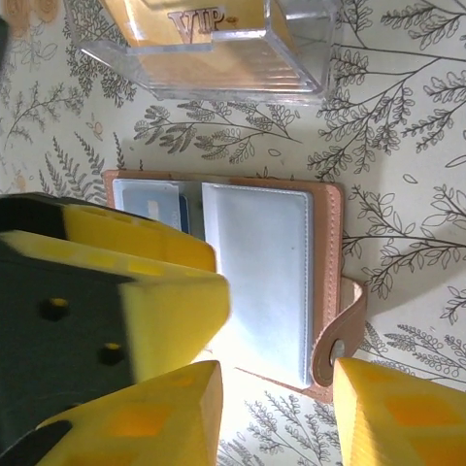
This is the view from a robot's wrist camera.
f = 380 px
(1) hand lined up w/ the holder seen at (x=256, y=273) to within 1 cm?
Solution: No
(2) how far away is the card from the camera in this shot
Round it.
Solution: It's about 21 cm away.
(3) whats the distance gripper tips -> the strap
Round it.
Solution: 5 cm from the fingertips.
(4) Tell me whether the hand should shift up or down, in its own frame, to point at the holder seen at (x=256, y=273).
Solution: It's down.
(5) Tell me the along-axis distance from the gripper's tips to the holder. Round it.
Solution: Approximately 9 cm.
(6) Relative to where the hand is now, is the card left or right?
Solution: Pretty sure it's left.
